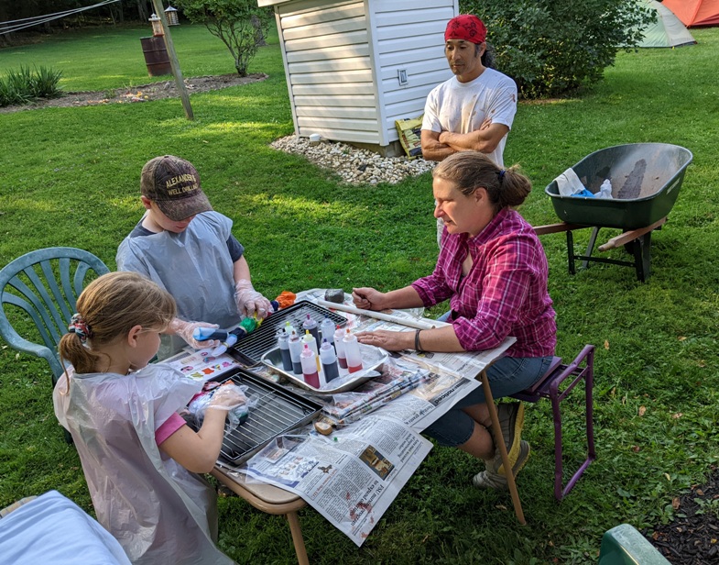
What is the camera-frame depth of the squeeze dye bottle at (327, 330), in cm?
226.0
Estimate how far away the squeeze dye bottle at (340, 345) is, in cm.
211.5
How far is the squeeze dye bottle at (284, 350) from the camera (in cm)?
214.8
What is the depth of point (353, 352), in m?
2.086
